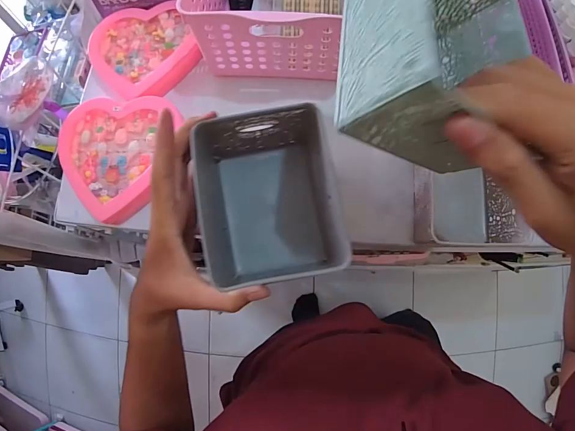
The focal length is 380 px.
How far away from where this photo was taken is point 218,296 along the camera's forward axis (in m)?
0.28

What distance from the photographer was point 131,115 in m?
0.38

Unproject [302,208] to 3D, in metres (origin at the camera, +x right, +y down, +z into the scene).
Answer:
(0.015, -0.007, 0.364)

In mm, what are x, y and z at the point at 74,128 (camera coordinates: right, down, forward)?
(-245, -94, 371)

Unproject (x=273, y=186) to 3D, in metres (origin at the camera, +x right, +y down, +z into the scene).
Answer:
(-0.014, -0.029, 0.367)

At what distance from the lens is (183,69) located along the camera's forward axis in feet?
1.29

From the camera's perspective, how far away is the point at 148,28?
0.40 m

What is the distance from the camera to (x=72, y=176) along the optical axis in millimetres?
355

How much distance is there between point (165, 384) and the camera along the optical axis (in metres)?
0.35

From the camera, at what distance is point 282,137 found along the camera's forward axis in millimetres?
363

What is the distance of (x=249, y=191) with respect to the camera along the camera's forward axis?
36.5 centimetres

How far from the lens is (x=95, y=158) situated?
37.2cm
